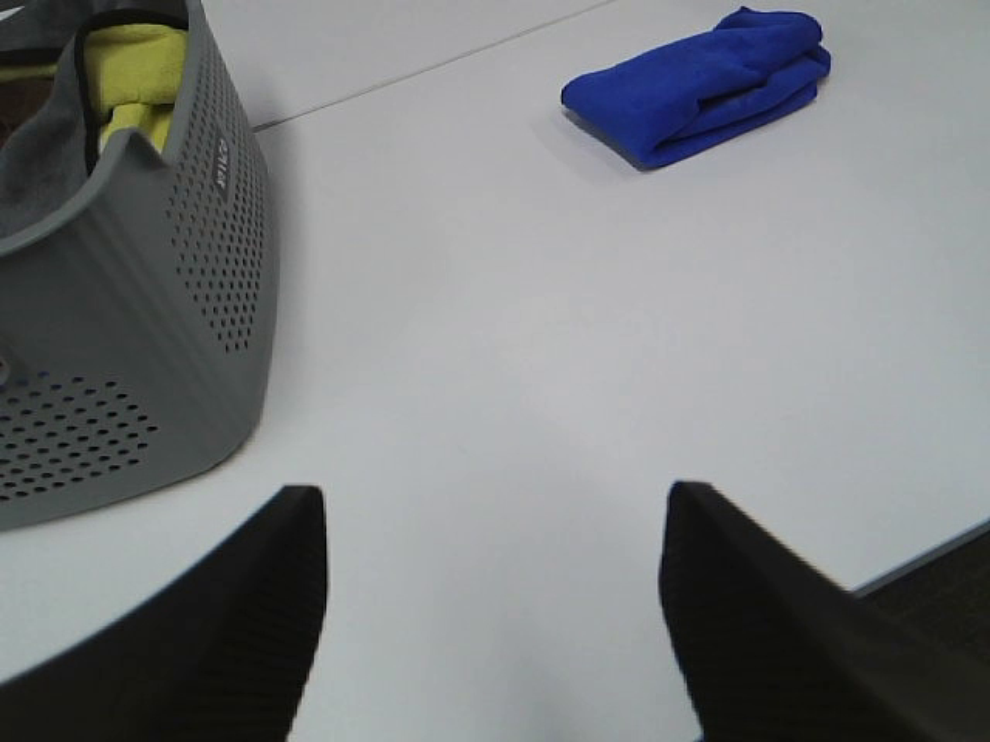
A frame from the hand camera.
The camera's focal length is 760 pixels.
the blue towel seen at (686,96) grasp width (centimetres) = 8.5
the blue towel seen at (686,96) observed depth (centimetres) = 54.8
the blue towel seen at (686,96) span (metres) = 0.179
